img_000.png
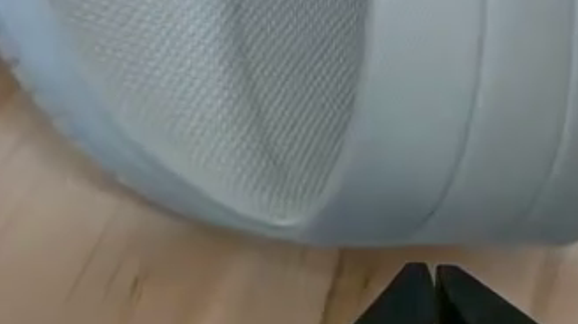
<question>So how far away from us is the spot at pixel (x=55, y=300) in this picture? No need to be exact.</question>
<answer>Roughly 11 centimetres from the viewpoint.</answer>
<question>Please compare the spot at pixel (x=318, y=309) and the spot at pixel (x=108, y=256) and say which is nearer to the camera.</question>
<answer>The spot at pixel (x=108, y=256), it seems.</answer>
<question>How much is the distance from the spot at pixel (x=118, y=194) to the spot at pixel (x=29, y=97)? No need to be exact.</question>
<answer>Just about 2 centimetres.</answer>
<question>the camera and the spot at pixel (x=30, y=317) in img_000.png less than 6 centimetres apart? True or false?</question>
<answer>False.</answer>
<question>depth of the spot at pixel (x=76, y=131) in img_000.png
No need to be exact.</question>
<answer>Estimated at 11 centimetres.</answer>
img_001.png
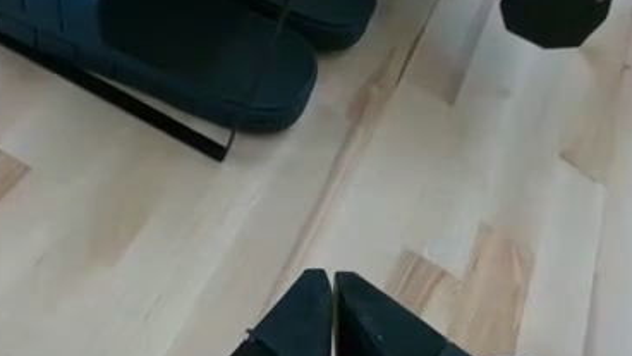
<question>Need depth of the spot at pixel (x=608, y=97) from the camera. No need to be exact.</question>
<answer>Approximately 46 centimetres.</answer>
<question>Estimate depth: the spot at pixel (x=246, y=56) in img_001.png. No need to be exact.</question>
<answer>Looks like 33 centimetres.</answer>
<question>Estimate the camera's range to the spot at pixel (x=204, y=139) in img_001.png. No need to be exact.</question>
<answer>That's 32 centimetres.</answer>
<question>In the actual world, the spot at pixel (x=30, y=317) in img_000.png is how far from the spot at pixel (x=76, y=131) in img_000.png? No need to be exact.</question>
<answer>Around 3 centimetres, point to point.</answer>
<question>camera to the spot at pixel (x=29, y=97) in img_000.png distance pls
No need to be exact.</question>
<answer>11 centimetres, roughly.</answer>
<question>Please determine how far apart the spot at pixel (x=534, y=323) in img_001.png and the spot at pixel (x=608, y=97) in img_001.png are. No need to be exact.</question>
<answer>About 22 centimetres, straight-line.</answer>
